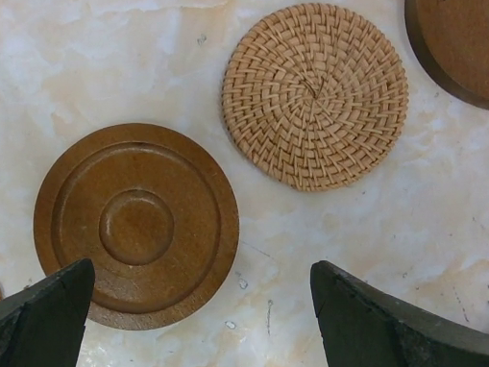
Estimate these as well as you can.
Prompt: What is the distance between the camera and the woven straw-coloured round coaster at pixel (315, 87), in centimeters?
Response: 20 cm

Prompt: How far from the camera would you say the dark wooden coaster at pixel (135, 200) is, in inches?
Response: 8 in

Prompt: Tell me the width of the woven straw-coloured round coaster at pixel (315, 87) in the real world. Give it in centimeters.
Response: 10 cm

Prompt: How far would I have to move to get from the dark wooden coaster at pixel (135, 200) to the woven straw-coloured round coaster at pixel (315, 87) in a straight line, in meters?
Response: 0.11 m

